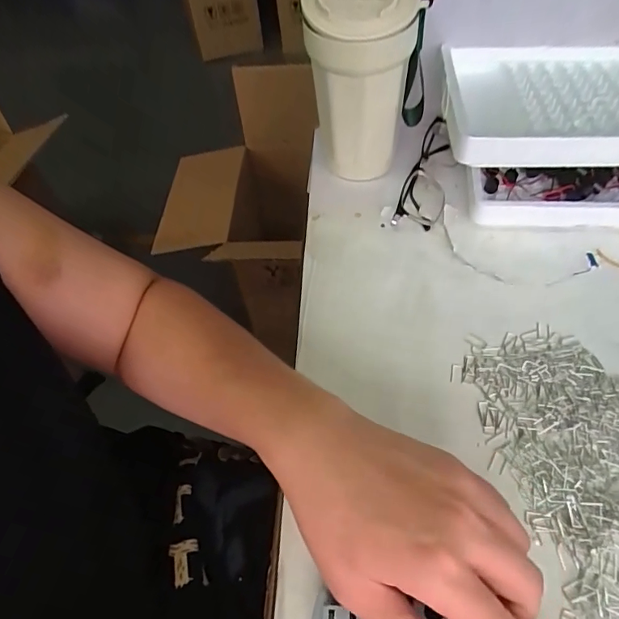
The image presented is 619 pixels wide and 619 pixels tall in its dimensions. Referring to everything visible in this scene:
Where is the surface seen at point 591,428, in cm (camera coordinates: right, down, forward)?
(18.7, 7.9, 29.9)

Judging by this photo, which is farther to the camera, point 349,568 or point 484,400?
point 484,400

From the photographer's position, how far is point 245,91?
0.912m

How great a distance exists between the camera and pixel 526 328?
1.164 ft

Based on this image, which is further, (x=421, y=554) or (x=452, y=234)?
(x=452, y=234)

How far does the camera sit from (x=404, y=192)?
1.433 ft

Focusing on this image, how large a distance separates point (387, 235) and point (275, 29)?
5.471ft

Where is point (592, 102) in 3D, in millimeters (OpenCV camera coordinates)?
(238, -173, 397)

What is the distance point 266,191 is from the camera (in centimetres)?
103.6

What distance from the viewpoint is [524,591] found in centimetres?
20.6

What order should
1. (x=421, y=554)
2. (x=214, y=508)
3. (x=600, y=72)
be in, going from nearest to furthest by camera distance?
(x=421, y=554), (x=214, y=508), (x=600, y=72)

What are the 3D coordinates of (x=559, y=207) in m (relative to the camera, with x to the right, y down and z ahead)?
(0.214, -0.086, 0.399)

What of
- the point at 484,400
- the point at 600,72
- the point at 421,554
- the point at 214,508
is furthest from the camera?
the point at 600,72

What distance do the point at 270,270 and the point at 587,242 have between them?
561 millimetres

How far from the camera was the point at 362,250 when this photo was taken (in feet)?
1.375

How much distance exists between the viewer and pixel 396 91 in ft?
1.323

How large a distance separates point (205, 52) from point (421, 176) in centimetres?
190.2

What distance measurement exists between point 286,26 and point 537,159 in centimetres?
171.5

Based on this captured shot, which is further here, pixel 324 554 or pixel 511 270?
pixel 511 270

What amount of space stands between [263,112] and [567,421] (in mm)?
810

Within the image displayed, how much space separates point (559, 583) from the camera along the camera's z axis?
251mm

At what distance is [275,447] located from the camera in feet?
0.774

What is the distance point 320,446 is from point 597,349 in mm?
243
